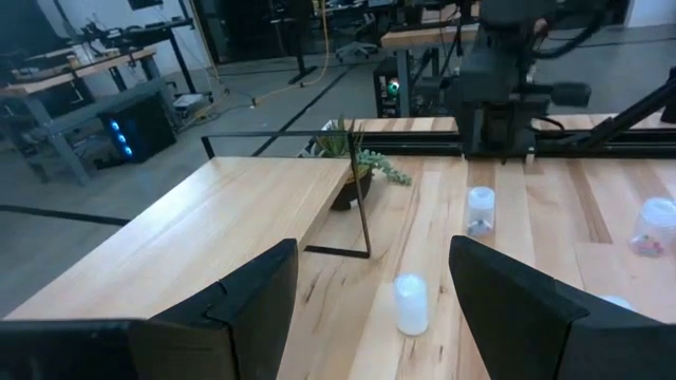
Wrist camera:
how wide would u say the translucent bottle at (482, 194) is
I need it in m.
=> About 0.033 metres
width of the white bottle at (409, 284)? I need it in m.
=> About 0.030 metres
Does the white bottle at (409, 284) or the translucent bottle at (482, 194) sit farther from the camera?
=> The translucent bottle
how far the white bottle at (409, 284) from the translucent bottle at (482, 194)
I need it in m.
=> About 0.181 metres
